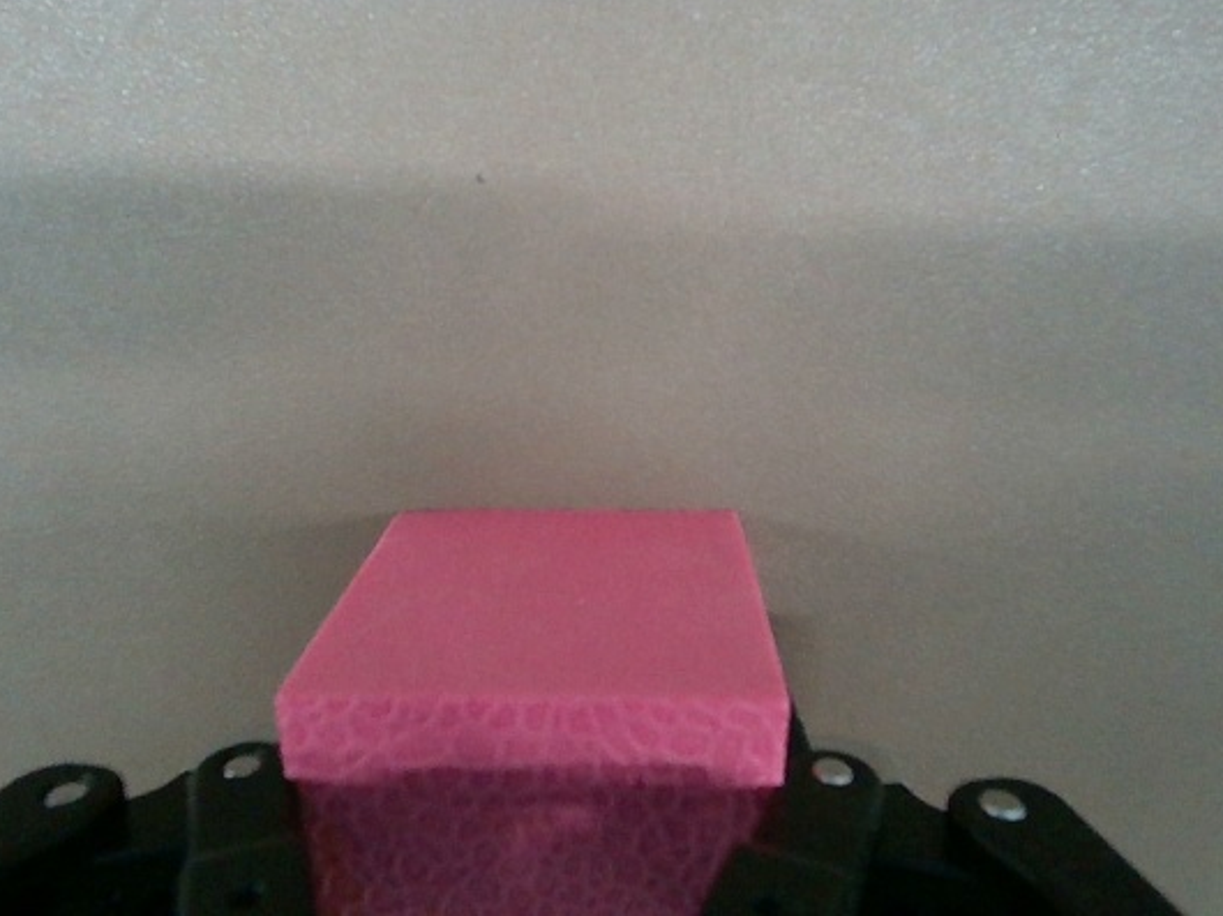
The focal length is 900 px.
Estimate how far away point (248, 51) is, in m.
0.140
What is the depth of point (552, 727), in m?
0.108
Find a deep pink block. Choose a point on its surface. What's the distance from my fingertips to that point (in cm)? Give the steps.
Where the fingertips would meet: pixel (562, 710), depth ≈ 16.4 cm
Deep pink block: pixel (536, 707), depth ≈ 10.7 cm
Ahead = object depth - fingertip depth = 10.7 - 16.4 = -5.7 cm
Right of the fingertips ≈ 0.0 cm
Down from the fingertips ≈ -2.2 cm
Total distance = √(ahead² + right² + down²) = √((-5.7)² + 0.0² + (-2.2)²) = 6.1 cm
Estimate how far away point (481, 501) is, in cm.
15.7
